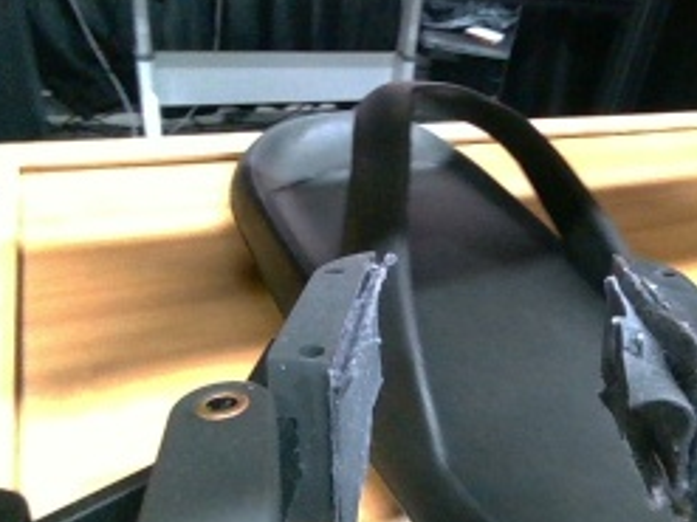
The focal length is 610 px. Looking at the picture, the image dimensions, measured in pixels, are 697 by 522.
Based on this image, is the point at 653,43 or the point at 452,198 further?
the point at 653,43

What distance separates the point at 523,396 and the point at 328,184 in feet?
0.46

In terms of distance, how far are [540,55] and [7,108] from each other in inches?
51.87

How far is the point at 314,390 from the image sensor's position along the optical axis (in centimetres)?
7.5

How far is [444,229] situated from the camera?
0.23m

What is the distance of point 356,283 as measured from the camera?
96mm

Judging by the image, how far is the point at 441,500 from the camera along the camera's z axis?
0.14m

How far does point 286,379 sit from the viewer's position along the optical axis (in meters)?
0.08

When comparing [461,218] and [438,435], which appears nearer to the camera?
[438,435]

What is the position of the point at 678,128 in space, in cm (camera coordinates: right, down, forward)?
(24.1, -9.8, 41.8)

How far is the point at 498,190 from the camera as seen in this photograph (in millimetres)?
256

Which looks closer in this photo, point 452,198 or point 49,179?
point 452,198

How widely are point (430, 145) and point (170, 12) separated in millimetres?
1882

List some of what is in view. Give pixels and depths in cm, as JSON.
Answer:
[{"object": "sole", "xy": [509, 413], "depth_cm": 15.4}]

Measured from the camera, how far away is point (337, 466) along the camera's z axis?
0.255ft

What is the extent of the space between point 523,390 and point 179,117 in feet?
7.17

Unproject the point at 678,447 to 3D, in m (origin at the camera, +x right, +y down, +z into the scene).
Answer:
(0.041, 0.023, 0.071)

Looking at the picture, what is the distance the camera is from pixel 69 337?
20.5cm
